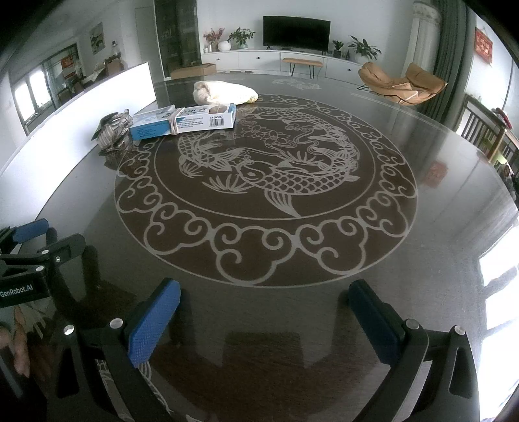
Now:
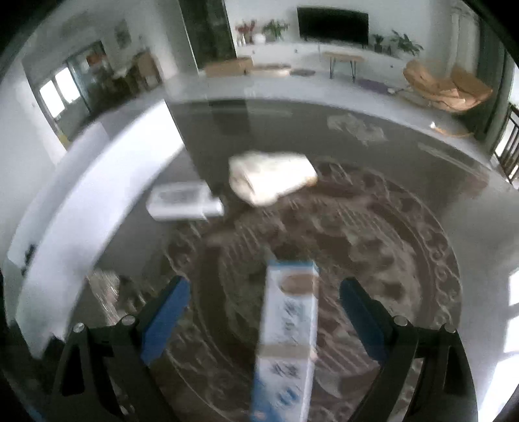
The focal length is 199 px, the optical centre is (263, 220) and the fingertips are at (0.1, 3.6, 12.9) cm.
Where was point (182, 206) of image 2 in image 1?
[151, 116]
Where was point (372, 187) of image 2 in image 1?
[304, 104]
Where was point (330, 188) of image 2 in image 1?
[269, 104]
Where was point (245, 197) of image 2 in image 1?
[203, 98]
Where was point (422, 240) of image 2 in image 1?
[352, 127]
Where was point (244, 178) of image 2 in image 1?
[203, 85]
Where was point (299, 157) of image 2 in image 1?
[247, 87]
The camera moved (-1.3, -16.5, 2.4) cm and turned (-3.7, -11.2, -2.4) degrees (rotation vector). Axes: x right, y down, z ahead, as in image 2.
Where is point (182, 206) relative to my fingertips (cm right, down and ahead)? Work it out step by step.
Match in image 1: (151, 116)
Lens distortion: too large to triangulate
Estimated depth ~ 22.5 cm
Right of the camera ~ -9.7 cm
Down from the camera ~ -1.7 cm
Offset = (right, down, depth) - fingertips = (-9.7, -1.7, 22.5) - (0.1, 3.6, 12.9) = (-9.8, -5.3, 9.6) cm
Is that point where the fingertips would close? no
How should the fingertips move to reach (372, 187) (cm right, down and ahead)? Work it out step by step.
Match in image 1: (304, 104)
Lens distortion: too large to triangulate
Estimated depth ~ 23.0 cm
Right of the camera ~ 14.3 cm
Down from the camera ~ -4.3 cm
Offset = (right, down, depth) - fingertips = (14.3, -4.3, 23.0) - (0.1, 3.6, 12.9) = (14.2, -7.9, 10.1) cm
Is that point where the fingertips would close? no
